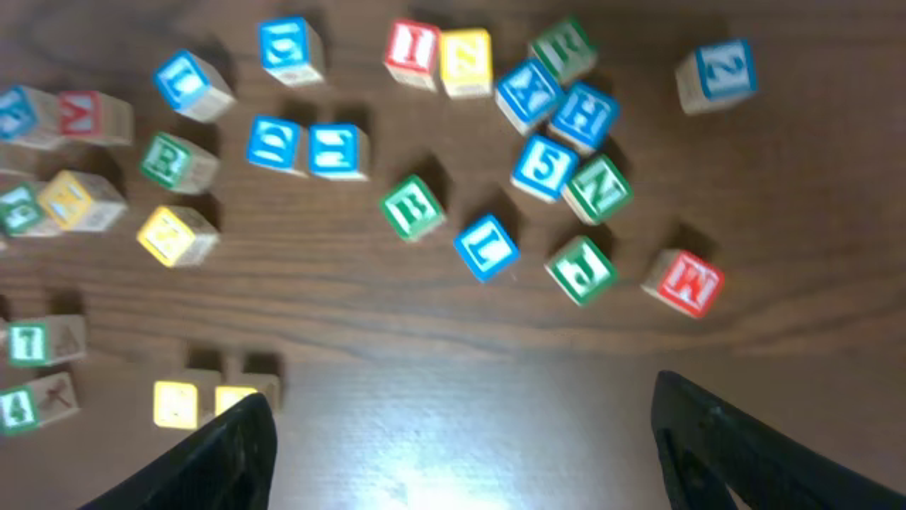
Prompt: What depth would a depth sensor at the camera report for the blue block at pixel [486, 247] in inches? A rough figure will do.
Response: ~11 inches

Prompt: What depth would a depth sensor at the camera report for the wooden block at pixel [177, 234] in inches? A rough figure will do.
Response: ~12 inches

Prompt: What depth would a depth sensor at the camera report for the yellow block at pixel [174, 394] in inches? A rough figure will do.
Response: ~12 inches

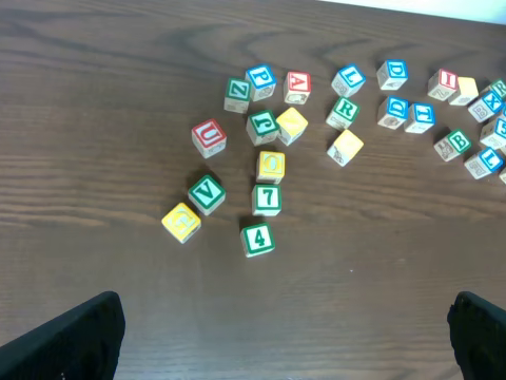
Prompt: What depth would a depth sensor at the camera report for the wooden block at pixel [181, 222] in inches? A rough figure will do.
Response: ~14 inches

Prompt: What depth would a depth sensor at the camera report for the yellow block at pixel [292, 121] in inches? A rough figure will do.
Response: ~17 inches

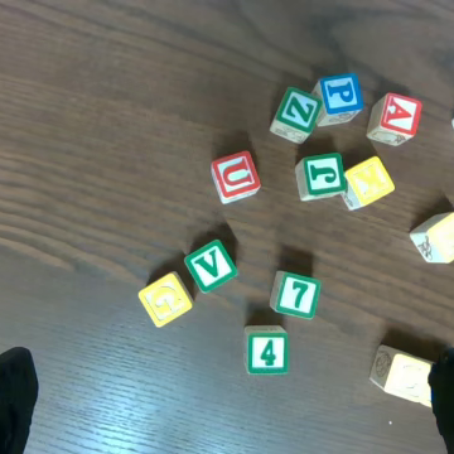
Prompt: What depth would a depth sensor at the camera report for the yellow block at pixel [167, 300] in inches? A rough figure will do.
Response: ~12 inches

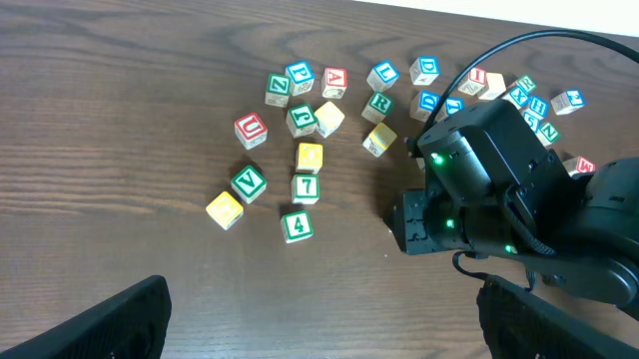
Prompt: What depth would a depth sensor at the camera report for the yellow block at pixel [310, 151] in inches? A rough figure will do.
Response: ~16 inches

